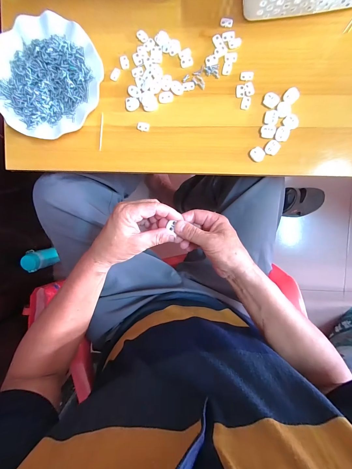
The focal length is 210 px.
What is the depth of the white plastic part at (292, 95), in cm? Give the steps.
Edges: (283, 101), (297, 88)
Physical size ~ 2.9 cm
Size in pixels = sqrt((297 - 283)**2 + (101 - 88)**2) = 19 px
Depth = focal length * physical size / size in pixels = 210 * 2.9 / 19 = 32.1 cm
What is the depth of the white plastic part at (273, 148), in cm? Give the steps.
Edges: (276, 140), (267, 154)
Physical size ~ 2.7 cm
Size in pixels = sqrt((276 - 267)**2 + (154 - 140)**2) = 17 px
Depth = focal length * physical size / size in pixels = 210 * 2.7 / 17 = 33.4 cm
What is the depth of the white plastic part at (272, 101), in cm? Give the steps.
Edges: (275, 93), (266, 107)
Physical size ~ 2.6 cm
Size in pixels = sqrt((275 - 266)**2 + (107 - 93)**2) = 17 px
Depth = focal length * physical size / size in pixels = 210 * 2.6 / 17 = 32.1 cm
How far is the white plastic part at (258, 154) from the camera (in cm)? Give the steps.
Edges: (248, 154), (265, 154)
Physical size ~ 2.7 cm
Size in pixels = 265 - 248 = 17 px
Depth = focal length * physical size / size in pixels = 210 * 2.7 / 17 = 33.4 cm
